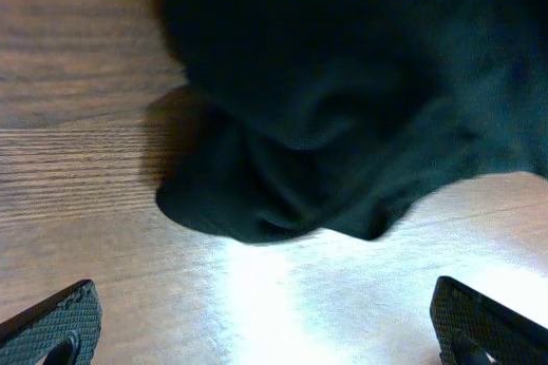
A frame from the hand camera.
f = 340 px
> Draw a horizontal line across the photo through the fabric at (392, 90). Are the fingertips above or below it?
below
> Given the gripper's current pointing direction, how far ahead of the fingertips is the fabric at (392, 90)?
6.7 centimeters
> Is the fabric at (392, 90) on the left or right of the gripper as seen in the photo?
right
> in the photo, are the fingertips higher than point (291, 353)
yes
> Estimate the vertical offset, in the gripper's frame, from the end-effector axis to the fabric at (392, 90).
4.3 centimeters up
